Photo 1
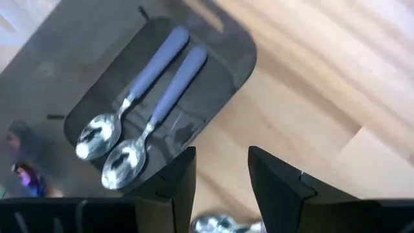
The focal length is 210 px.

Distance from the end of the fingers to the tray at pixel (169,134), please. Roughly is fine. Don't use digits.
Twelve centimetres.
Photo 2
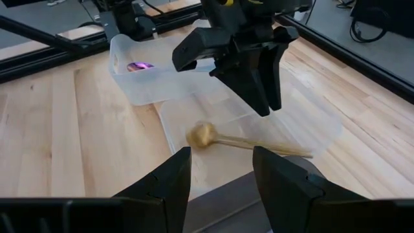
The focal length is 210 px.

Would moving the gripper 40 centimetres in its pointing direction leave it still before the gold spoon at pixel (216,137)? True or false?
False.
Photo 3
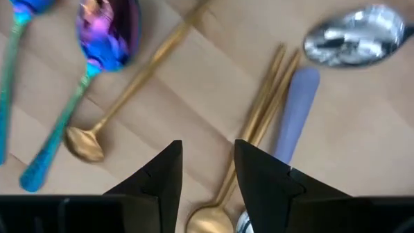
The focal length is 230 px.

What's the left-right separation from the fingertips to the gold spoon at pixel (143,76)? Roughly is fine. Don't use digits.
Four centimetres to the left.
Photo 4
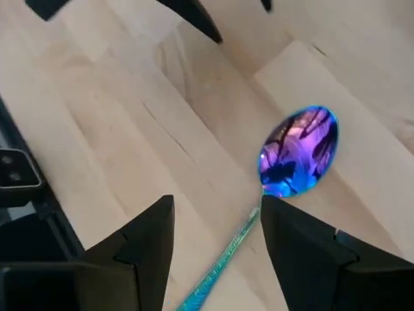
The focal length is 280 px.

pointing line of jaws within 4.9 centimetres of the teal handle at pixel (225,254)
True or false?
False.
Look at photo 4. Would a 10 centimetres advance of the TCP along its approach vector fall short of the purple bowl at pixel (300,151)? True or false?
False.
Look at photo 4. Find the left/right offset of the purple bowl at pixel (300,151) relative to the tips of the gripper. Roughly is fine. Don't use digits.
Five centimetres to the right.
